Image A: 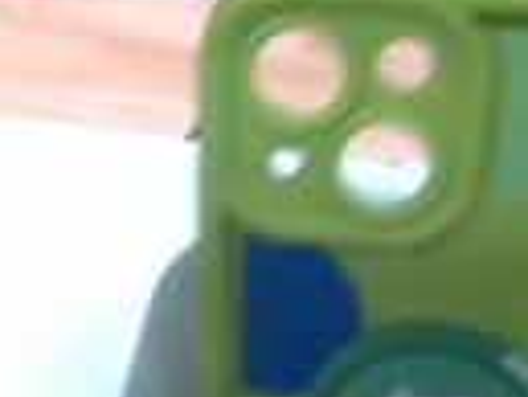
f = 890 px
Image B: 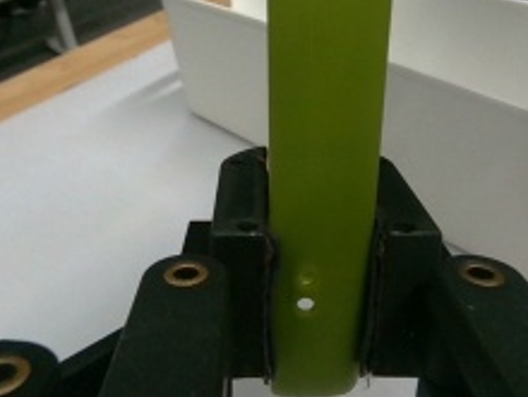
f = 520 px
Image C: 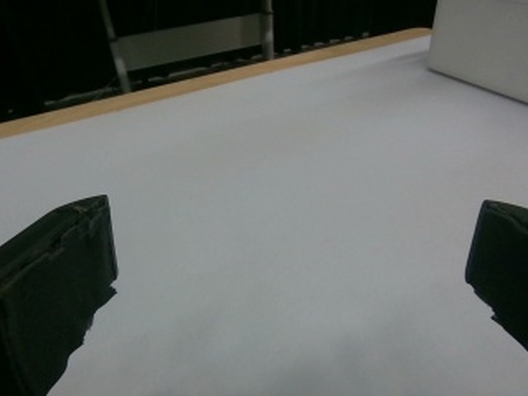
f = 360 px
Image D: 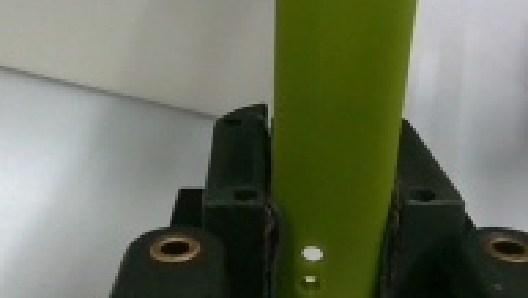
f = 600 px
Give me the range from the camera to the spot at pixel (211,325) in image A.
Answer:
Approx. 14.7 cm.
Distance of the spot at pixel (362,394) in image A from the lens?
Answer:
Approx. 15.0 cm.
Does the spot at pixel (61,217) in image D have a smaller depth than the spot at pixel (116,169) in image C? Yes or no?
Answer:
Yes.
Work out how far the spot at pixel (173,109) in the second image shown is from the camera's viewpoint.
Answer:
Approx. 38.0 cm.
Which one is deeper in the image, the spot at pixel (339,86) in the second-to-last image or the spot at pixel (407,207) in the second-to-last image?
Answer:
The spot at pixel (339,86) in the second-to-last image.
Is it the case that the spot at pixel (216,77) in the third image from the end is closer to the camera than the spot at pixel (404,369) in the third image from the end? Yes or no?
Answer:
No.
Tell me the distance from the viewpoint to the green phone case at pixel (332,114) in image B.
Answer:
Approx. 7.4 cm.
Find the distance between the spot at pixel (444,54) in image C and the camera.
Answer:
Approx. 42.8 cm.
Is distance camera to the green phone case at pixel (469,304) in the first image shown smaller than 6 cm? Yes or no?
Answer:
No.
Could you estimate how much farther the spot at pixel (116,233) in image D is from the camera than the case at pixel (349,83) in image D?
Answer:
Approx. 18.0 cm.
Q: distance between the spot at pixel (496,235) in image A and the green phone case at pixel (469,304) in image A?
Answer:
Approx. 1.2 cm.
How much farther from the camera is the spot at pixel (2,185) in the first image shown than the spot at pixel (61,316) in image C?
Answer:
21.4 cm.
